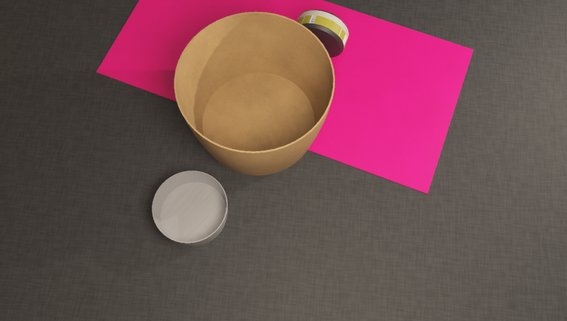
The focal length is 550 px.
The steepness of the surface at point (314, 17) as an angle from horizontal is 17°.
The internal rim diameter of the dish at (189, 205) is 103 mm.
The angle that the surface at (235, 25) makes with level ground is 86°.
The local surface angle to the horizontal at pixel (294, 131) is 0°.
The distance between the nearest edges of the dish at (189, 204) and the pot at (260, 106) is 26 mm.
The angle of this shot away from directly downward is 21°.
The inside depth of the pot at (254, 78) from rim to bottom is 133 mm.
